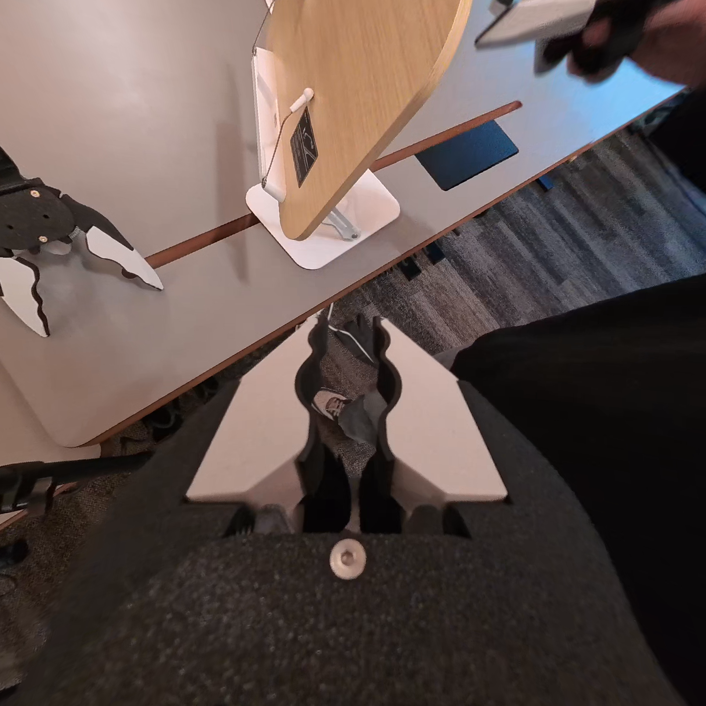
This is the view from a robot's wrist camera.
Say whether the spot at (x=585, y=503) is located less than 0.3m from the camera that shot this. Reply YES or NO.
YES
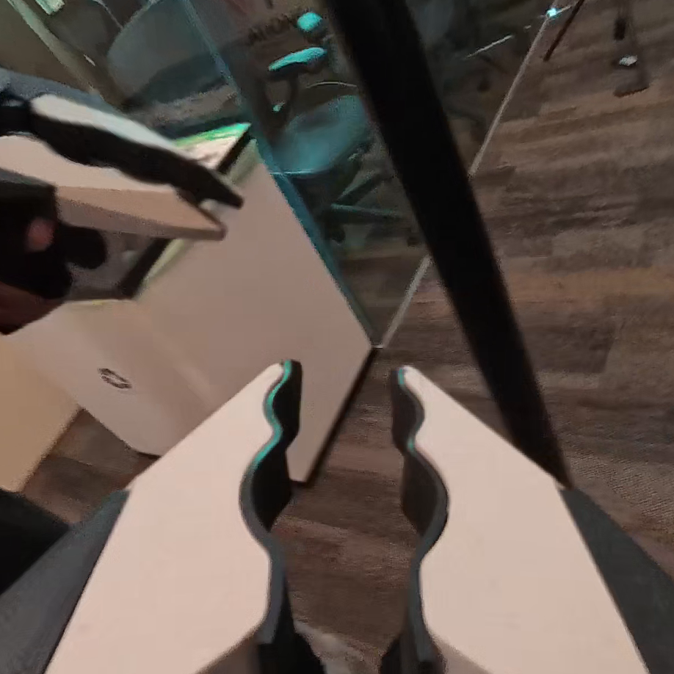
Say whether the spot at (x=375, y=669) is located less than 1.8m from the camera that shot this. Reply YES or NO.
YES
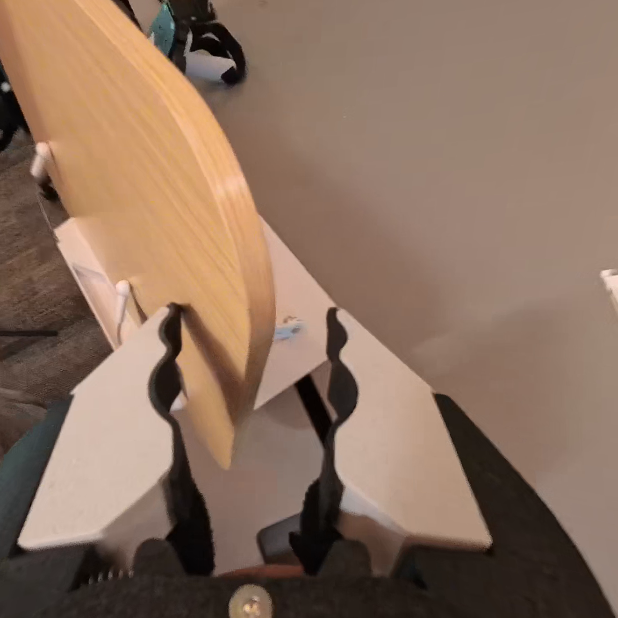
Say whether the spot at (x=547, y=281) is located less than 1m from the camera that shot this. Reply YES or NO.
YES
